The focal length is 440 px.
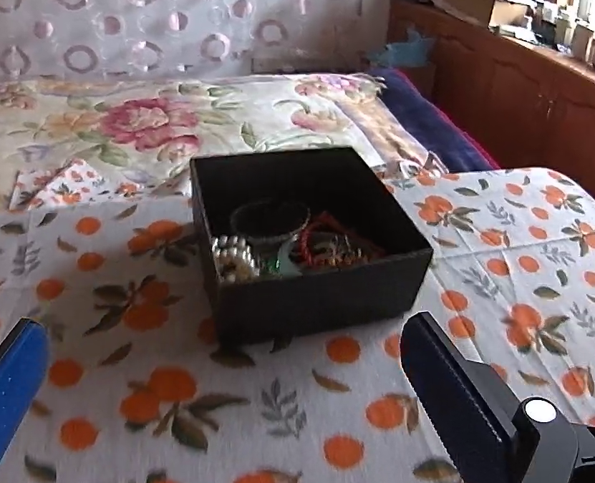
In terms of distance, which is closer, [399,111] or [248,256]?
[248,256]

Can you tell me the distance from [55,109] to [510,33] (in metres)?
1.67

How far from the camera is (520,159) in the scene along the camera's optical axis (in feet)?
4.99

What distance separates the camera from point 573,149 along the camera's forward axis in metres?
1.27

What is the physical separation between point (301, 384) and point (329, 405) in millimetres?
20

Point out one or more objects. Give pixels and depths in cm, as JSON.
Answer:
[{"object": "black open box", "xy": [318, 290], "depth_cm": 23.8}, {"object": "floral quilt", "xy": [154, 124], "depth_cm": 106.2}, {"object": "orange-print cloth", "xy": [226, 460], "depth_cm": 19.8}, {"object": "cluttered wooden cabinet", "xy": [548, 82], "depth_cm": 131.2}]

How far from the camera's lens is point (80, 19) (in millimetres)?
1637

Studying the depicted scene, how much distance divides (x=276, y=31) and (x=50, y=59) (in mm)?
1117

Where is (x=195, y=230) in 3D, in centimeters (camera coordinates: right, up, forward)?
(-7.7, 0.8, 32.9)

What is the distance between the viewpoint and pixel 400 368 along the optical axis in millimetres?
253

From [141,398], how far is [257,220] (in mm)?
162

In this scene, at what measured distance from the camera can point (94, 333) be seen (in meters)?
0.24

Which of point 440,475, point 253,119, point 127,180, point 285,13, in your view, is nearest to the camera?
point 440,475

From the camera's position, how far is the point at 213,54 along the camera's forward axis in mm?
1973

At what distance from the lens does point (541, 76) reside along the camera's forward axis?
4.374 feet

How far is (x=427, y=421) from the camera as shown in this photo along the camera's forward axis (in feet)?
0.74

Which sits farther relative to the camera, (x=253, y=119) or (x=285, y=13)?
(x=285, y=13)

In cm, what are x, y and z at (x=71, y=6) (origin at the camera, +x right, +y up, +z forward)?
(-98.9, 105.6, 158.0)
